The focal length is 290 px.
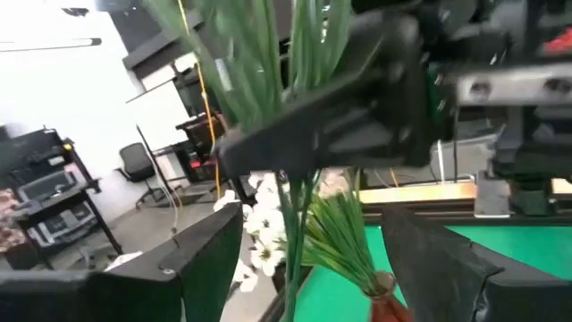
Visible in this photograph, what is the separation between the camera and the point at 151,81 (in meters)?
3.897

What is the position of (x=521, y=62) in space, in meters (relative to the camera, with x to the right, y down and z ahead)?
(0.075, -0.033, 0.092)

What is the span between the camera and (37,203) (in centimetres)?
219.1

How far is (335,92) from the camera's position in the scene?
106mm

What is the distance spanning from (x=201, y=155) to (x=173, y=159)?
2.312m

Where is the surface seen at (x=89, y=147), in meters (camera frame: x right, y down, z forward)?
(-2.671, -0.223, 3.847)

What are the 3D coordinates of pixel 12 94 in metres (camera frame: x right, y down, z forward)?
(-3.167, -0.796, 3.290)

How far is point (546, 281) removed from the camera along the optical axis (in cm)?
5.0

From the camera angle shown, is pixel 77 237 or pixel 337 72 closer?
pixel 337 72

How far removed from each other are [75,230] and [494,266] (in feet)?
11.748

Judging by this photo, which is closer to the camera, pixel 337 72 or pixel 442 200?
pixel 337 72

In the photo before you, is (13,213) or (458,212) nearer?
(458,212)

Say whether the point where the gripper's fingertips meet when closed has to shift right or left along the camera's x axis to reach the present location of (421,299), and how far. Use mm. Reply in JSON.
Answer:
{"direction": "right", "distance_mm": 30}

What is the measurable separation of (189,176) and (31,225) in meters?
2.290

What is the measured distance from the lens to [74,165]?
230.4 cm

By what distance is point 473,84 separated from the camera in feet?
0.327

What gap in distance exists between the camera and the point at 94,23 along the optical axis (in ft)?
12.051

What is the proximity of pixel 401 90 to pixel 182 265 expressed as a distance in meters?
0.091

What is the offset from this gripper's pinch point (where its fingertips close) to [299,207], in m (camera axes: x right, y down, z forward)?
(-0.005, 0.000, 0.016)

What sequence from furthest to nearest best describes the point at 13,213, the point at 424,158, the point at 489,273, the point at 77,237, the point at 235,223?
the point at 77,237, the point at 13,213, the point at 424,158, the point at 235,223, the point at 489,273

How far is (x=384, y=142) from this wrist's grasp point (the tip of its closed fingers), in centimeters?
4.1

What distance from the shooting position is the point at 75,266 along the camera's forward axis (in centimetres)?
287.5

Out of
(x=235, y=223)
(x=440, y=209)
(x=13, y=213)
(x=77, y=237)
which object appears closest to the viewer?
(x=235, y=223)

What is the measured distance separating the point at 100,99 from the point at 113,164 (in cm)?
89.6

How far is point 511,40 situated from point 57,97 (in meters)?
4.642

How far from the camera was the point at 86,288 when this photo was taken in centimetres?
3.6

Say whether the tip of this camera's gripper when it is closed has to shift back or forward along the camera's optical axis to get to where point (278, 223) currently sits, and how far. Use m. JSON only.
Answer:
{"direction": "forward", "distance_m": 0.155}
